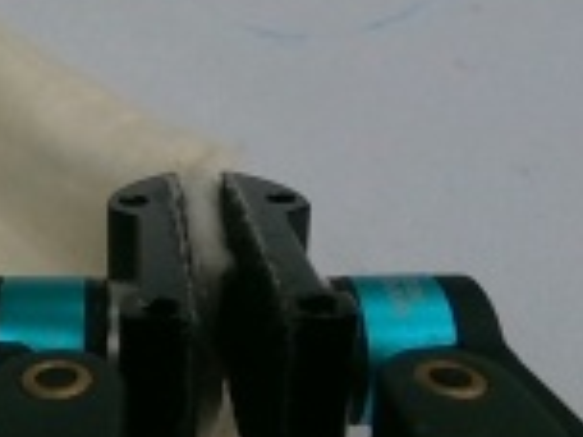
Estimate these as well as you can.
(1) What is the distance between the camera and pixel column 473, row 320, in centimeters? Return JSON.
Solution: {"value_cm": 8.4}
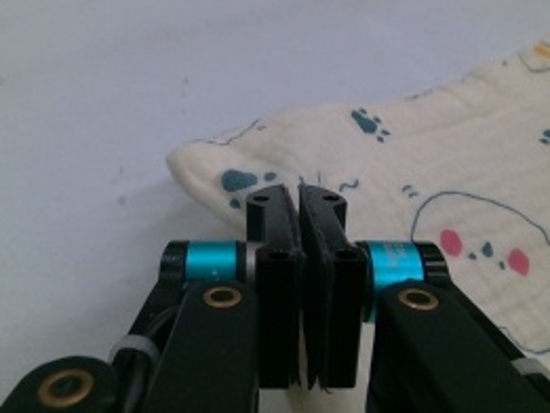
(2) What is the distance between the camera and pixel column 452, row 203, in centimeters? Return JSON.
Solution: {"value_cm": 17.4}
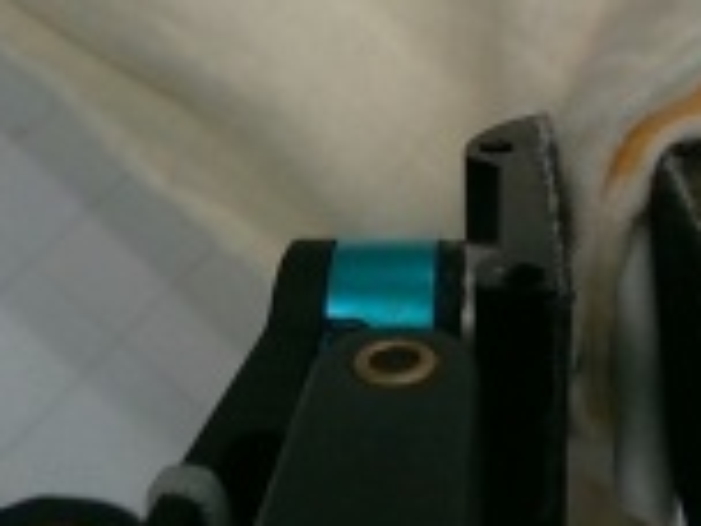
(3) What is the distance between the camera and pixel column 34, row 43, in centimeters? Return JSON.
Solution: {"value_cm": 16.6}
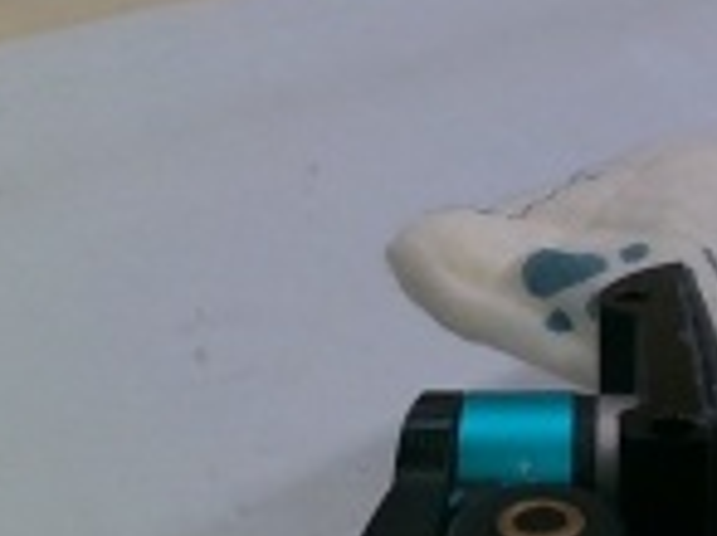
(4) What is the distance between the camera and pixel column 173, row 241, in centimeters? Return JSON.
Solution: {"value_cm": 24.9}
